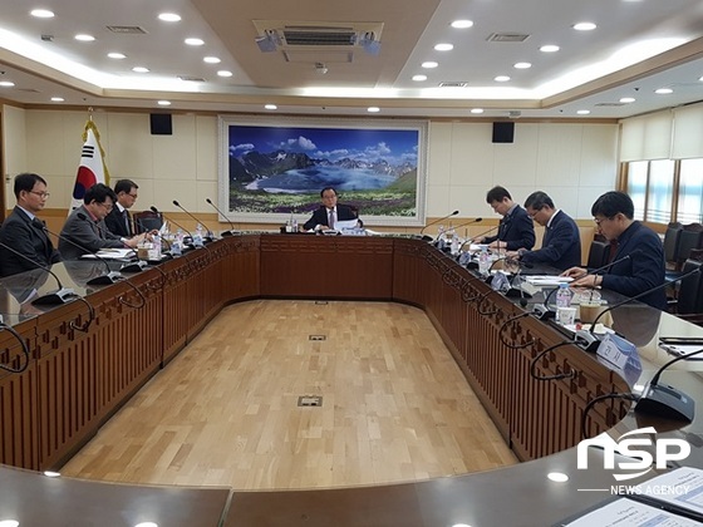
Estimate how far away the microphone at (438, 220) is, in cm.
538.0
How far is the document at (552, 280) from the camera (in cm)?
339.9
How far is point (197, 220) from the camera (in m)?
5.15
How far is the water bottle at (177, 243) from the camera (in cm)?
441.6
